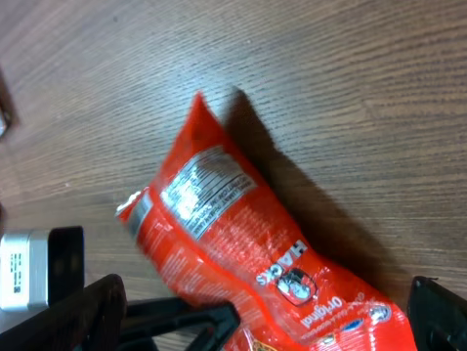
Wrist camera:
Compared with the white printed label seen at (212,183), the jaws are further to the right in the image.
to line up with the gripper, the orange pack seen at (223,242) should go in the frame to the right.
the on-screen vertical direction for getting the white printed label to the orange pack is down
